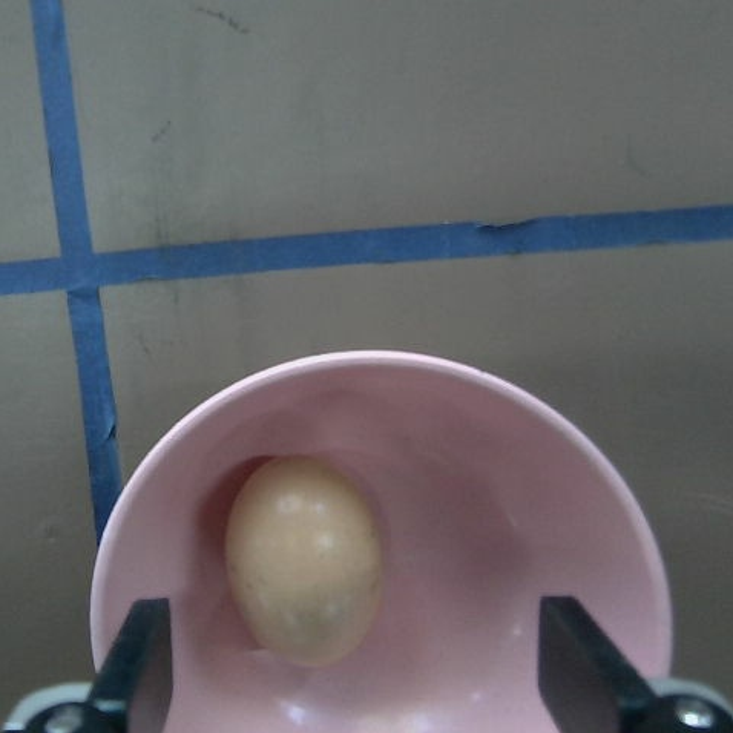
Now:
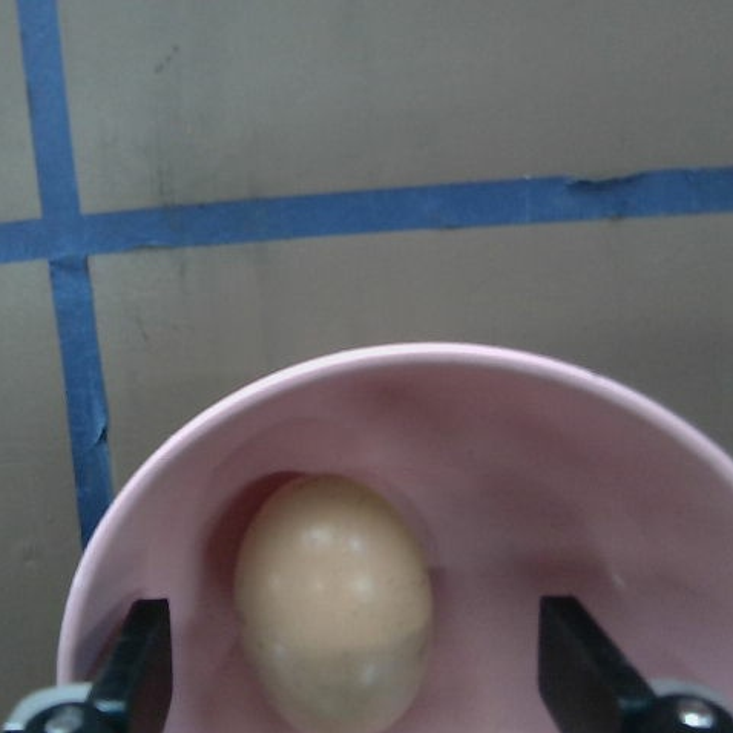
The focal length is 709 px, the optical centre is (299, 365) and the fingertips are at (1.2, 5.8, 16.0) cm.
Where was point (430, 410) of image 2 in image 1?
[372, 403]
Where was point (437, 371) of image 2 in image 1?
[376, 373]
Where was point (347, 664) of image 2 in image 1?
[317, 594]
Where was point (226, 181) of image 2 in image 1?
[211, 226]
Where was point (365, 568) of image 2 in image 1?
[328, 525]
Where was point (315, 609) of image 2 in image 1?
[290, 555]
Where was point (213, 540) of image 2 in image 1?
[206, 511]
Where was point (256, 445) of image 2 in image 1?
[238, 434]
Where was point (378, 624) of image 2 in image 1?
[339, 564]
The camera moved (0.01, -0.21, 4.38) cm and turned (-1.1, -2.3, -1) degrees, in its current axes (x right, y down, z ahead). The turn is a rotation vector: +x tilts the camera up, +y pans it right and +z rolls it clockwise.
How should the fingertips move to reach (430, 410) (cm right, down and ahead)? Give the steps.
Same point in image 1: (372, 403)
Lens distortion: small
With the camera's turn undone = (372, 403) rotated by (1.1, 2.3, 1) degrees = (400, 391)
Disparity in x = 400 - 430 = -30 px
Pixels from centre = 400 - 299 = 101 px
Depth = (focal length × move right - pixels from centre × move ahead) / disparity = (709 × 0.01 - 101 × 4.38) / (-30) = (7.09 - 442.38) / (-30) = -435.29 / (-30) = 14.5 cm
Right of the camera = (x - centre x) × depth / focal length = (430 - 299) × 14.5 / 709 = 2.7 cm
Down from the camera = (y - centre y) × depth / focal length = (410 - 365) × 14.5 / 709 = 0.9 cm
Offset = (right, down, depth) - fingertips = (2.7, 0.9, 14.5) - (1.2, 5.8, 16.0) = (1.5, -4.9, -1.5) cm
Would closing now pinch that exact spot? no
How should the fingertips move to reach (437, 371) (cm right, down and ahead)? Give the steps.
Same point in image 1: (376, 373)
Lens distortion: small
With the camera's turn undone = (376, 373) rotated by (1.1, 2.3, 1) degrees = (405, 361)
Disparity in x = 405 - 437 = -32 px
Pixels from centre = 405 - 299 = 106 px
Depth = (focal length × move right - pixels from centre × move ahead) / disparity = (709 × 0.01 - 106 × 4.38) / (-32) = (7.09 - 464.28) / (-32) = -457.19 / (-32) = 14.3 cm
Right of the camera = (x - centre x) × depth / focal length = (437 - 299) × 14.3 / 709 = 2.8 cm
Down from the camera = (y - centre y) × depth / focal length = (371 - 365) × 14.3 / 709 = 0.1 cm
Offset = (right, down, depth) - fingertips = (2.8, 0.1, 14.3) - (1.2, 5.8, 16.0) = (1.6, -5.7, -1.7) cm
Would closing now pinch that exact spot? no
